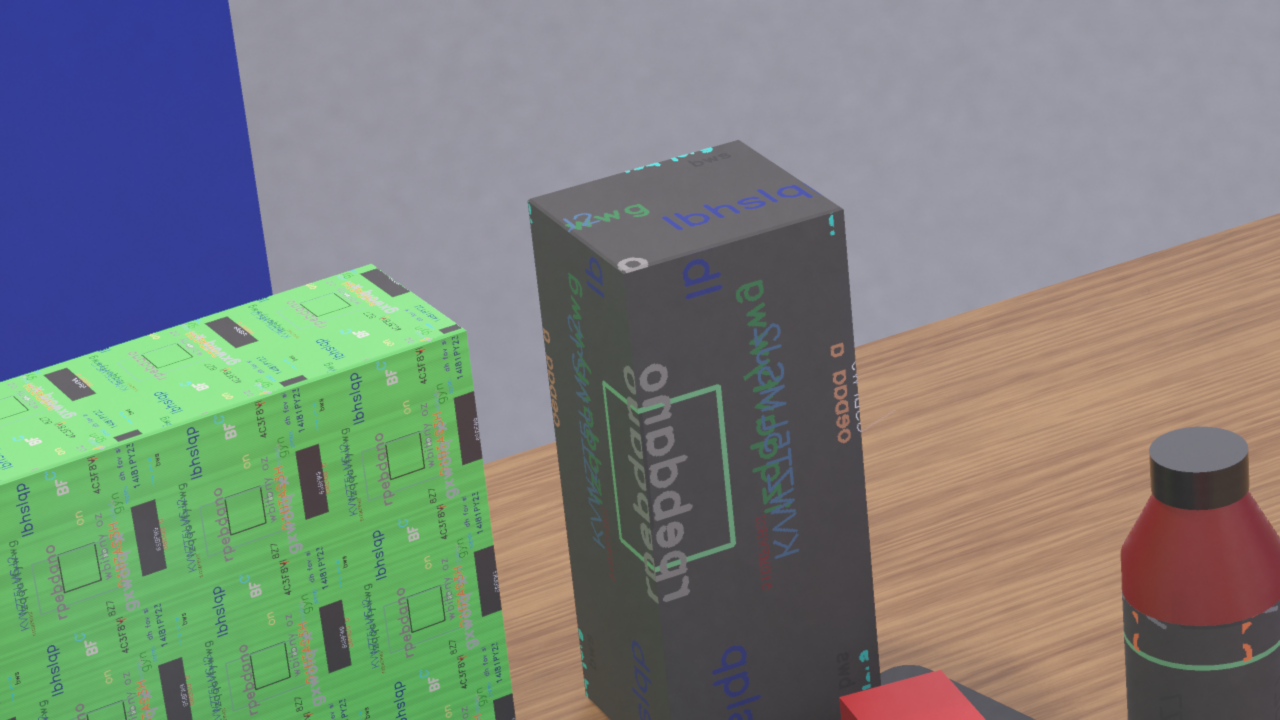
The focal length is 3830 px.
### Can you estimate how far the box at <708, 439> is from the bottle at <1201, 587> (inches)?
That's roughly 6.3 inches.

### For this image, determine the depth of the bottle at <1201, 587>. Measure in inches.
45.7 inches, roughly.

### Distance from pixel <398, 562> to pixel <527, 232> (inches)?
Best guess: 88.3 inches.

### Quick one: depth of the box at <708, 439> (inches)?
Its depth is about 47.1 inches.

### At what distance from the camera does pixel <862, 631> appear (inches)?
Approximately 49.2 inches.

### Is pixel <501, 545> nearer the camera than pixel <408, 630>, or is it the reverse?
Pixel <408, 630> is closer.

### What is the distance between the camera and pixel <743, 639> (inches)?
The camera is 48.4 inches from pixel <743, 639>.

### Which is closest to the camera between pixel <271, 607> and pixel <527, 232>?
pixel <271, 607>

